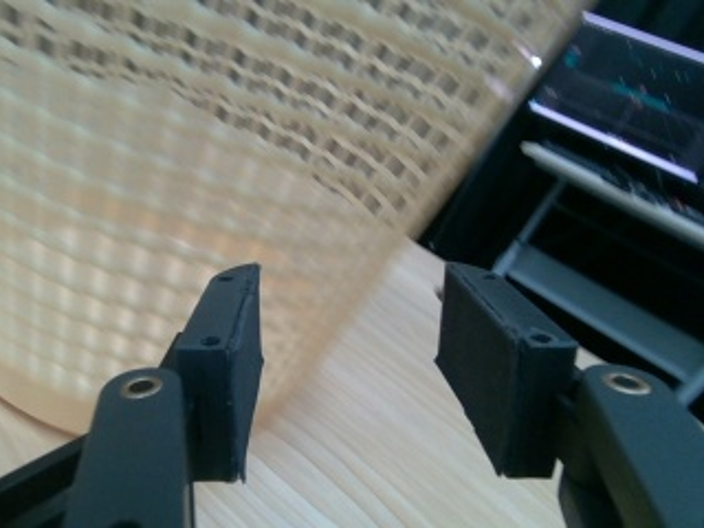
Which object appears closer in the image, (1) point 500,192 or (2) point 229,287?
(2) point 229,287

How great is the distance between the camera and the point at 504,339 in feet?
0.263

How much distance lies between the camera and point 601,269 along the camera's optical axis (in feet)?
6.230

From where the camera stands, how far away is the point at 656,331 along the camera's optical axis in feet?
6.021

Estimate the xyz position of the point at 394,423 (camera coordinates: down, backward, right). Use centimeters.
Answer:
(9.2, -28.0, 2.4)

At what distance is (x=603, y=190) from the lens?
5.525 feet

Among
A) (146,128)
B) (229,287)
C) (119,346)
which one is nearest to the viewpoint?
(229,287)

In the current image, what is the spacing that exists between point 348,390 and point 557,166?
1692 mm

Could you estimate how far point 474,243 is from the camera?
209.5cm

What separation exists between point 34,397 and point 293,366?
0.346ft

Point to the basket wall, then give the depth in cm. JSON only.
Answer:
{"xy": [174, 199], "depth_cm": 13.6}

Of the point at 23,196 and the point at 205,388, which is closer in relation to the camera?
the point at 205,388

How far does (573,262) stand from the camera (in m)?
1.936

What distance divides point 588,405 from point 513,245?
201.5cm

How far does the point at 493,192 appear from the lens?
2.000m

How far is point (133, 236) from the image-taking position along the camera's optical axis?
0.459 feet

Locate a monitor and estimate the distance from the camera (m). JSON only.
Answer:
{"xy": [656, 100], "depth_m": 1.712}

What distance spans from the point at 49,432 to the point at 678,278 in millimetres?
2062

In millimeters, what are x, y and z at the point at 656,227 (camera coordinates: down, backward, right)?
(-128, -1777, 1069)
